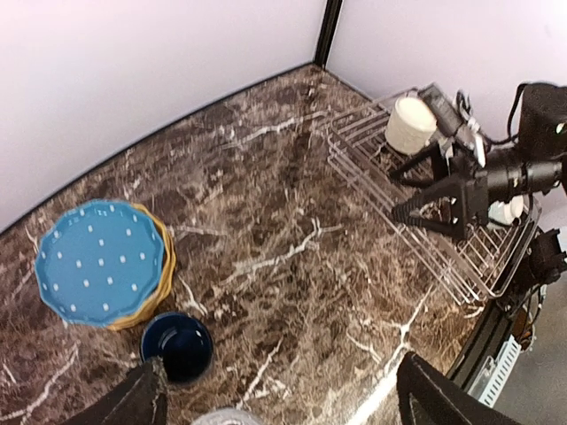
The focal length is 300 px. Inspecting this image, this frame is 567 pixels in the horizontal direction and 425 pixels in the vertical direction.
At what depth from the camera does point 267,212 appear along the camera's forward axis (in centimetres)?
51.8

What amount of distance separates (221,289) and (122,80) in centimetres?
40.8

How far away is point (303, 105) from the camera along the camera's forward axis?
26.90 inches

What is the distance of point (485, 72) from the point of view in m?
0.510

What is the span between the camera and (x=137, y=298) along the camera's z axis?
0.357m

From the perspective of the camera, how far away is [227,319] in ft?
1.365

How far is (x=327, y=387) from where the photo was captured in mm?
377

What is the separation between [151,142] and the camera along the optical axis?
0.574m

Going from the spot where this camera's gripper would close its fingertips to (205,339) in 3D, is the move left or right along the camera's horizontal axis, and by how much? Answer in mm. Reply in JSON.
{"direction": "left", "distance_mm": 86}

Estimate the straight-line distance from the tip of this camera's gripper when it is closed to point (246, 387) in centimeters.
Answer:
33.2

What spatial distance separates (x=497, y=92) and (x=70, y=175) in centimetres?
92.3

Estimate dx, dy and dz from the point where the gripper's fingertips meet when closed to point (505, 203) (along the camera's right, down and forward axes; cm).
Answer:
(25.1, -6.6, 17.8)

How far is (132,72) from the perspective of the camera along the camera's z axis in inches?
18.57

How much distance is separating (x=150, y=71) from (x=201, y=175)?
8.99 inches

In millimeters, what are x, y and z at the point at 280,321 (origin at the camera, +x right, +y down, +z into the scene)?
(6, 156, 422)

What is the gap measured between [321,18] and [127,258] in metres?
0.759

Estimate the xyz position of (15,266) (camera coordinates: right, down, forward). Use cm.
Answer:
(-46.6, 9.5, 39.9)

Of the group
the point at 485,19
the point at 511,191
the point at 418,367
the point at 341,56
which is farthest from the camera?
the point at 341,56

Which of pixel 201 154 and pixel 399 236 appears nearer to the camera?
pixel 399 236

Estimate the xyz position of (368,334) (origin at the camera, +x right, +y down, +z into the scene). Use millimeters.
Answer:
(140, 183, 423)

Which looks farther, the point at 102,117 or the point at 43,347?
the point at 102,117

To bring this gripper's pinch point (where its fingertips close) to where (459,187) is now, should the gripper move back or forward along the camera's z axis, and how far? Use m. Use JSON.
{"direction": "forward", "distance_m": 0.146}

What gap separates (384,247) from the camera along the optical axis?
1.659ft

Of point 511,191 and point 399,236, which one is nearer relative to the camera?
point 511,191

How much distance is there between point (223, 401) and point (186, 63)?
60.1 centimetres

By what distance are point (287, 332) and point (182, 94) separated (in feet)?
1.677

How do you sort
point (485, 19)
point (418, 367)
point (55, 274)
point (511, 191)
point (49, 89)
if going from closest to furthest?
point (418, 367)
point (511, 191)
point (55, 274)
point (49, 89)
point (485, 19)
